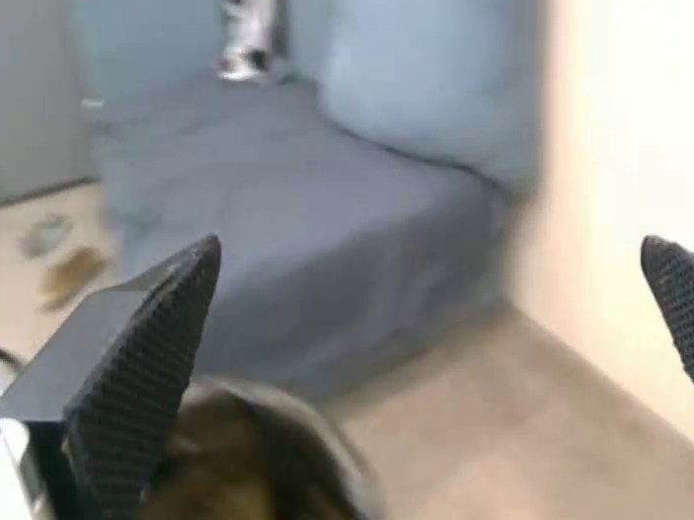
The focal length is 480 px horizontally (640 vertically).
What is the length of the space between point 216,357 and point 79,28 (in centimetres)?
137.5

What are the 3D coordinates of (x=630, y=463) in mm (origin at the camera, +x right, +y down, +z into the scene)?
(502, 271, 819)

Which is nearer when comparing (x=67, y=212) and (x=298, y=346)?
(x=298, y=346)

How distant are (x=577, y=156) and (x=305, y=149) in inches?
24.30

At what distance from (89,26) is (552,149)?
1.60 meters

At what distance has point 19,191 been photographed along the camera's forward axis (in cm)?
195.9

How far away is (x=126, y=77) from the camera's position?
1808mm

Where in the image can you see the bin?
(249, 483)

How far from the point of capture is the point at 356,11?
1.13 meters

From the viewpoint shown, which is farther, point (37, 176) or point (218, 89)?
point (37, 176)

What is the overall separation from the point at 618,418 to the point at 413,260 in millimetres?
456

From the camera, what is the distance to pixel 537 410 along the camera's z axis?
93.1 centimetres

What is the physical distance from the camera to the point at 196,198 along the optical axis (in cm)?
102.2

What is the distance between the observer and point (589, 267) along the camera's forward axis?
0.93m

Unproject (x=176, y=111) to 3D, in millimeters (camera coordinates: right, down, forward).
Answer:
(-504, -331, 1474)

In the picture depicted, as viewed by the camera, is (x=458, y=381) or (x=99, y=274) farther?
(x=99, y=274)

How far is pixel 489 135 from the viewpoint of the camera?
0.95 meters

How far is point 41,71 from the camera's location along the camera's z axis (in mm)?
1853
